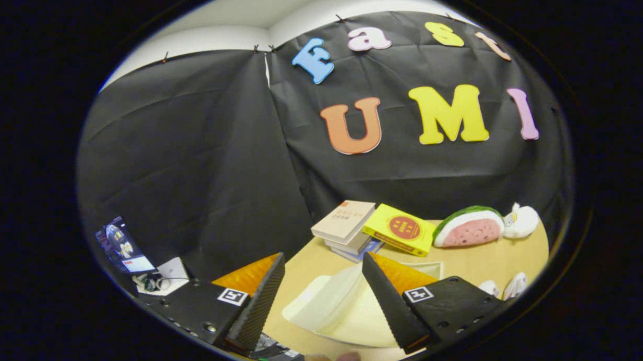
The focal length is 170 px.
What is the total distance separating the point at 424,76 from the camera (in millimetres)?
500

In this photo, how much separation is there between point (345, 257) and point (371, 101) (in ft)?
2.629

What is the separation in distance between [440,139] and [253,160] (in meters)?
0.931

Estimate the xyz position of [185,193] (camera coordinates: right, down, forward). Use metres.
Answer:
(-0.656, 0.071, 0.608)

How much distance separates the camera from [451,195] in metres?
0.616

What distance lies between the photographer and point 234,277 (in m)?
0.087

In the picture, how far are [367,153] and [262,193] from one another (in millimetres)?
605

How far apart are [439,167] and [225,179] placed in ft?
3.390

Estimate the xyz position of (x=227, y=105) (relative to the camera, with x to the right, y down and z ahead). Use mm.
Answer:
(-515, -468, 720)

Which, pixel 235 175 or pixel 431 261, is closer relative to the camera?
pixel 431 261

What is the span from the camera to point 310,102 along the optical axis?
34.74 inches

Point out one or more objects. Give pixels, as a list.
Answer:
- cream plastic storage box (342, 309)
- pale wooden table (483, 258)

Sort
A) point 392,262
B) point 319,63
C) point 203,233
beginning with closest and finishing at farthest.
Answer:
point 392,262 → point 203,233 → point 319,63

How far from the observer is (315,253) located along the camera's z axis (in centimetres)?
66.0

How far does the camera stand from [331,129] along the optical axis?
33.82 inches

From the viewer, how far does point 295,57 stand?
790mm

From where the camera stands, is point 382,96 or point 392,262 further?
point 382,96

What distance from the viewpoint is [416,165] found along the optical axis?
2.263 ft
